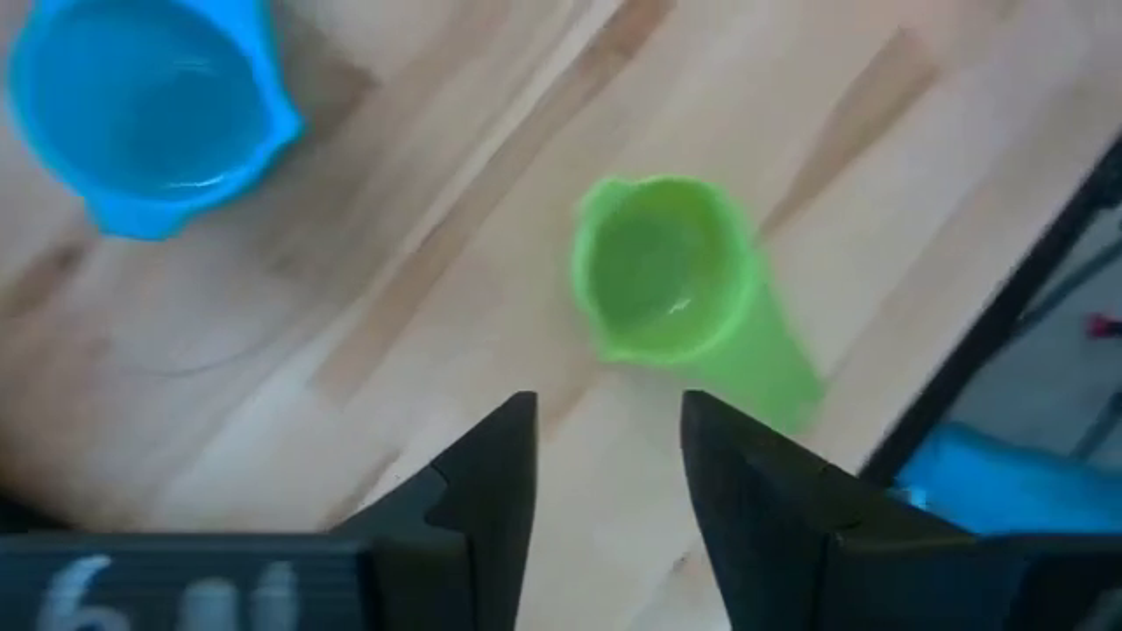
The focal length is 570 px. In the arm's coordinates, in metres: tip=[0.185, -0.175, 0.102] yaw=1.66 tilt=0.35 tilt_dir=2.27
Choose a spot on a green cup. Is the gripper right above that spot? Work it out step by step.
Green cup: at (663, 279)
Spot straight below the gripper: (505, 326)
Gap right in the image ≈ 0.062 m
Gap up in the image ≈ 0.018 m
Image right, in the arm's axes = (cos(yaw), sin(yaw)) = (cos(1.66), sin(1.66)) = (-0.089, 0.996)
Image up, in the arm's axes = (-sin(yaw), cos(yaw)) = (-0.996, -0.089)
Move = gap right × image right + gap up × image up = 0.062 × (-0.089, 0.996) + 0.018 × (-0.996, -0.089) = (-0.023, 0.060) m
Target = tip + move = (0.185, -0.175) + (-0.023, 0.060) = (0.162, -0.115) m
Length of the move = √((-0.023)² + 0.060²) = 0.064 m
Lined up (within 0.02 m)? 0.064 ≥ 0.02, so no
